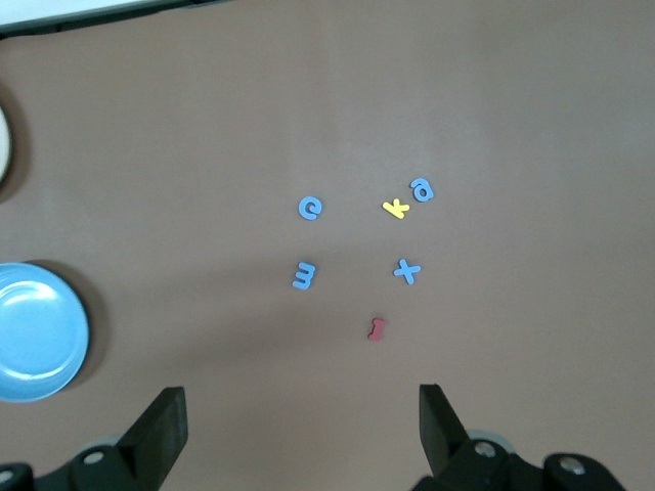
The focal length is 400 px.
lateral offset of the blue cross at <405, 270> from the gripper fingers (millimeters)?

right: 122 millimeters

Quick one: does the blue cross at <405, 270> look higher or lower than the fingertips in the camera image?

higher

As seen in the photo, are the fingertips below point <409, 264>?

yes

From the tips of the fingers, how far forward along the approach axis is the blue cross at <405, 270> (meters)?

about 0.40 meters

